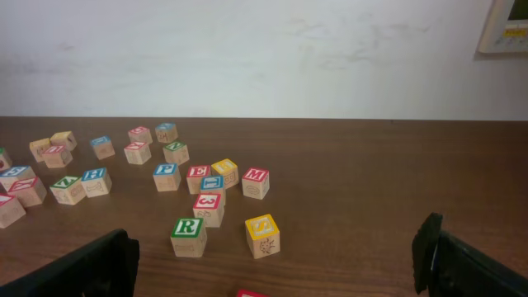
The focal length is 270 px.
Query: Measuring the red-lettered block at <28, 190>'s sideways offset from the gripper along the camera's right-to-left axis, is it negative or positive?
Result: Positive
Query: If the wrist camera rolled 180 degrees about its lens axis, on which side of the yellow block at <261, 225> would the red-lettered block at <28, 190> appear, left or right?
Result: Right
